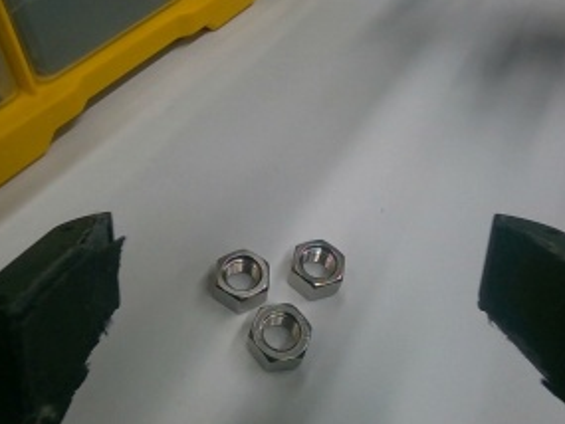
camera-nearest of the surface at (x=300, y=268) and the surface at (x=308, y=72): the surface at (x=300, y=268)
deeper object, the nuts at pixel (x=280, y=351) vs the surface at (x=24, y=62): the surface at (x=24, y=62)
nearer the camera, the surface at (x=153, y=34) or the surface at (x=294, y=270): the surface at (x=294, y=270)
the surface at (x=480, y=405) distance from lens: 15.7 cm
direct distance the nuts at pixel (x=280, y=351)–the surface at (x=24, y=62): 16.3 cm
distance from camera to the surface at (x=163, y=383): 14.7 cm
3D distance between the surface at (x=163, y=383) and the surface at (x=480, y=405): 11.2 cm
